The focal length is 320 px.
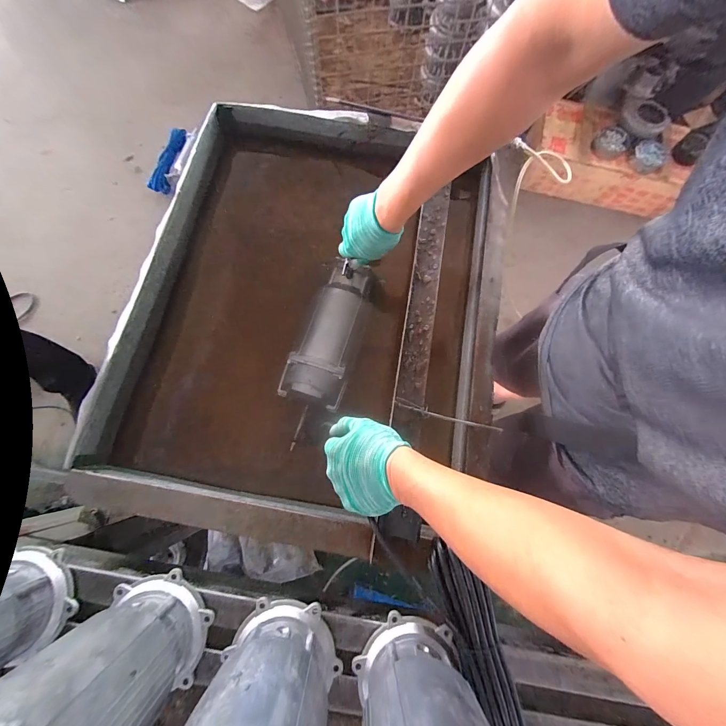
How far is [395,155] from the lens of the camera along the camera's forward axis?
663mm

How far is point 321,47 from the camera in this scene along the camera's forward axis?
151.6 centimetres

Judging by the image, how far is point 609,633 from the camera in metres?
0.15

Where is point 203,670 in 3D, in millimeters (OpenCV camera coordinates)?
(-198, 382, 397)

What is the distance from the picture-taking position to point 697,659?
0.438ft

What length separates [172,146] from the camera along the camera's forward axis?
62.54 inches

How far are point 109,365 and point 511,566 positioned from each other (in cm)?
58.4

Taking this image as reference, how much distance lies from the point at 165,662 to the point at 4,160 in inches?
93.41

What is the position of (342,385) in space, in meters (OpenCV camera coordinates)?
(-0.036, 0.040, 0.580)

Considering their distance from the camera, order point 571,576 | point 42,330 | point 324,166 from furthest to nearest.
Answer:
point 42,330 → point 324,166 → point 571,576

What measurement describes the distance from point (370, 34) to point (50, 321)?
197.0cm

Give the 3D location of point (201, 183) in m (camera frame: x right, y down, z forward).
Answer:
(-0.321, -0.357, 0.635)

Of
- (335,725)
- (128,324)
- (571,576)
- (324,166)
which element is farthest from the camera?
(324,166)

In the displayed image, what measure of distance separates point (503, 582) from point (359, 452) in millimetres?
200

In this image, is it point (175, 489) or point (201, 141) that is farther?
point (201, 141)

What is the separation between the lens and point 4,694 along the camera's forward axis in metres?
0.22

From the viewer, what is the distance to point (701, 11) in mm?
198

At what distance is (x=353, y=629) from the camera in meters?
0.41

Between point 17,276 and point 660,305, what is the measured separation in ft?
7.17

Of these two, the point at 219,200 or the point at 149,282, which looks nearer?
the point at 149,282

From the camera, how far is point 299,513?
1.462 ft

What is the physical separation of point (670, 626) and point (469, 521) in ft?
0.40

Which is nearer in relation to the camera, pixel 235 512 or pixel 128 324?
pixel 235 512
